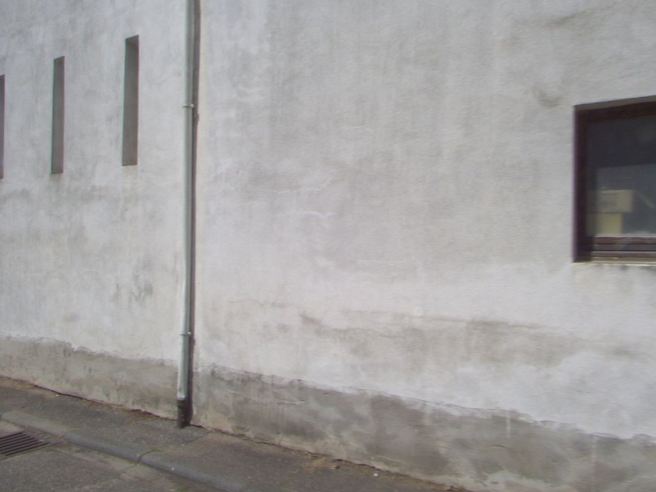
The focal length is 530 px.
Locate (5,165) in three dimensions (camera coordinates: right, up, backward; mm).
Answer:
(-4028, 963, -6624)

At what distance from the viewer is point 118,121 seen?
5.29m

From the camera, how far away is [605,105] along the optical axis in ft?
9.98

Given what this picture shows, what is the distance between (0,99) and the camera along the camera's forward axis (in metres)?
6.61

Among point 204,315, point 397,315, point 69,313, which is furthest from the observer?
point 69,313

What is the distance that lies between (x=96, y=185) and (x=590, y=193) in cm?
464

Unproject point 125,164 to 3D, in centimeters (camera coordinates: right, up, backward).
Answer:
(-201, 78, -526)

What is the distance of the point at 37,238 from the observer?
19.9ft

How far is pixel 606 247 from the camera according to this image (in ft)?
10.3

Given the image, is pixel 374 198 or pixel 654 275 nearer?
pixel 654 275

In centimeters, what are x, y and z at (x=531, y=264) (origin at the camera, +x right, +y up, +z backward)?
(124, -11, -320)

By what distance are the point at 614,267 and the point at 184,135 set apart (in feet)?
11.8

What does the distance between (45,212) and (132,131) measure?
5.10 ft

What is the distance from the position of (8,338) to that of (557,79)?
6388mm

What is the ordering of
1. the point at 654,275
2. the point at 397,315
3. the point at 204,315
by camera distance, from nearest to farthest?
the point at 654,275 → the point at 397,315 → the point at 204,315

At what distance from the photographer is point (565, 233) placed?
3.09 metres

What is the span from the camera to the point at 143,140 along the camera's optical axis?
5.12 m

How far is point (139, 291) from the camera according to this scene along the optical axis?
511cm

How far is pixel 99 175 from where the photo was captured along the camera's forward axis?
549cm

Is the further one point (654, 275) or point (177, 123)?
point (177, 123)

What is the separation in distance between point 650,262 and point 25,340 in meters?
6.25

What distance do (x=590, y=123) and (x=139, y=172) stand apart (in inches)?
156
